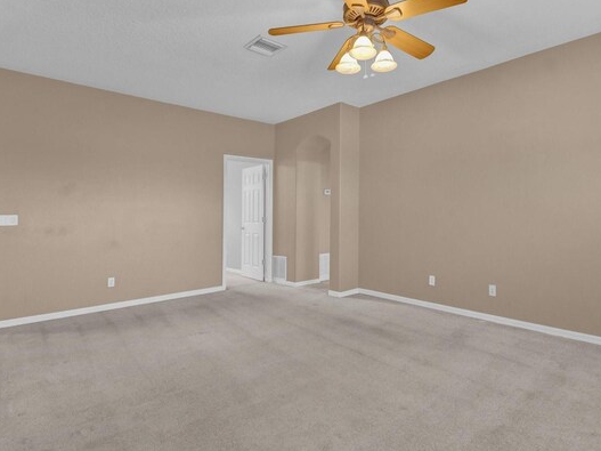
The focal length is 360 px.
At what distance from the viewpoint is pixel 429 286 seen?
4585 millimetres

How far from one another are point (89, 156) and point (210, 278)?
2.36 metres

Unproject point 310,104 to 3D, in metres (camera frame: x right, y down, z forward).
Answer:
(0.16, -1.80, 5.35)

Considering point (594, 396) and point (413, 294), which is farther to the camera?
point (413, 294)

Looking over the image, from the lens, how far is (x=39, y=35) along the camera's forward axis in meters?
3.42

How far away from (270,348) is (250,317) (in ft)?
3.44

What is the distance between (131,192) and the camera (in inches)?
199

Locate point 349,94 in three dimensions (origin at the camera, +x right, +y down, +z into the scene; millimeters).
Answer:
(680, -1796, 4874)

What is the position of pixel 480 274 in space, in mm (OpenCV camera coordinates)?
(2097, 569, 4054)

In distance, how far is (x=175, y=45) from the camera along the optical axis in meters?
3.53

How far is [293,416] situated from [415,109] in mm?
4009

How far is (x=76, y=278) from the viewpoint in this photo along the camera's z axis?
4646mm

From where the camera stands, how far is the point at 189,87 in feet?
15.3

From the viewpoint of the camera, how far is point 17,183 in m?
4.26

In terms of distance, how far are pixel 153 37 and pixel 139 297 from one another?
10.9 feet

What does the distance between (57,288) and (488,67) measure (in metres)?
5.64

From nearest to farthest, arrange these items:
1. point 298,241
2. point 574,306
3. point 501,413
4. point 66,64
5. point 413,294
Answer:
point 501,413, point 574,306, point 66,64, point 413,294, point 298,241

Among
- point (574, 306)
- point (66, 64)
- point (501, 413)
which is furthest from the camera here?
point (66, 64)

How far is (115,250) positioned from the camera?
4.94 m

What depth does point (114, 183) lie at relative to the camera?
16.2ft

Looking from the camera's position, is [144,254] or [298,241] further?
[298,241]

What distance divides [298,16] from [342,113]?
7.85 feet
